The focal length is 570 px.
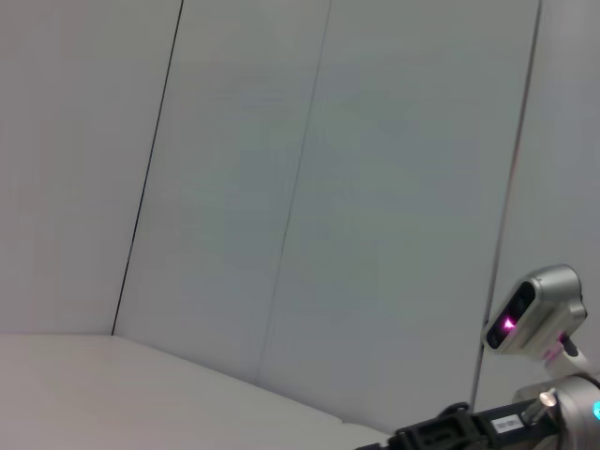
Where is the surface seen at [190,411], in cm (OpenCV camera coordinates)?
(-14.5, 25.7, 80.8)

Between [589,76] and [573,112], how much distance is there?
5.6 cm

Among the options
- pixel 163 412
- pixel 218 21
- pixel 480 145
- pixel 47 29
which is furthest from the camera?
pixel 218 21

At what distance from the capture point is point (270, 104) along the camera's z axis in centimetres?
113.7

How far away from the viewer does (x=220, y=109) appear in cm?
119.9

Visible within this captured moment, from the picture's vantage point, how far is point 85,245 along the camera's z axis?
1.167 metres

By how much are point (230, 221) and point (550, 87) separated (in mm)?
619

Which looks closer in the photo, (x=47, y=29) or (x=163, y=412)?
(x=163, y=412)

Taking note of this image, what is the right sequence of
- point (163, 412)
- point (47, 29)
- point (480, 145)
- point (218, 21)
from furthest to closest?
point (218, 21) → point (47, 29) → point (480, 145) → point (163, 412)

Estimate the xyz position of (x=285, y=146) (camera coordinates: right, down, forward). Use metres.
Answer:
(-0.016, -0.159, 1.104)

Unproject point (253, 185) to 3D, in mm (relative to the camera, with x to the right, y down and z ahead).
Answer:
(-80, -87, 1131)

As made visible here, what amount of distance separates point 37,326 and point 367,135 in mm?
719

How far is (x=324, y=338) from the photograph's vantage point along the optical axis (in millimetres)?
999

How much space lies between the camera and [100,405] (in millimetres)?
750

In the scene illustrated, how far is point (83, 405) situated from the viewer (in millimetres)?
735

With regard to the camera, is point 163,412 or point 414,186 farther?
point 414,186

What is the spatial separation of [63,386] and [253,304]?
38.5 cm

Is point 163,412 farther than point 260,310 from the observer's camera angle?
No

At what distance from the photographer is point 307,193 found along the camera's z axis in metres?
1.063

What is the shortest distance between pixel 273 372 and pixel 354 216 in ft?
1.058

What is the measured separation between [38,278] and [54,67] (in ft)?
1.295

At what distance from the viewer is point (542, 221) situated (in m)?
0.837

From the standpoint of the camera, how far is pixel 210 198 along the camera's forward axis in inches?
46.51
